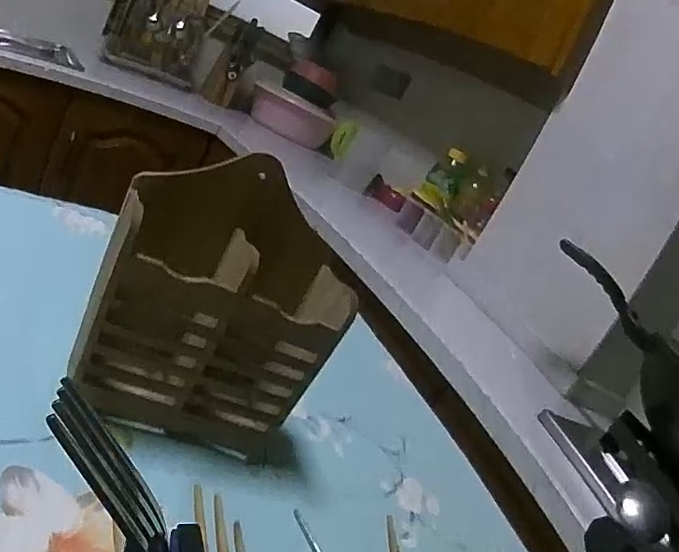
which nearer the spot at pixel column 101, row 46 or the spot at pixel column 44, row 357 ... the spot at pixel column 44, row 357
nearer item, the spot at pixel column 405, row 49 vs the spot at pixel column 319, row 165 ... the spot at pixel column 319, row 165
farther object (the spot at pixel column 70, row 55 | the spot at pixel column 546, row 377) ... the spot at pixel column 70, row 55
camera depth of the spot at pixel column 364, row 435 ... 0.51 meters
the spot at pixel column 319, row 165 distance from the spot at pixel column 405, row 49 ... 0.59 meters
